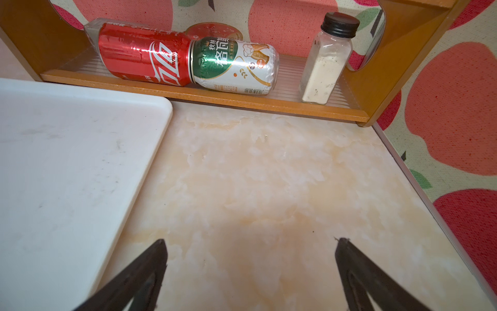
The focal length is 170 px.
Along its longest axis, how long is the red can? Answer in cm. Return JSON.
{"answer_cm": 12.5}

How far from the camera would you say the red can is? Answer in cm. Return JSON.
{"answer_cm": 22.7}

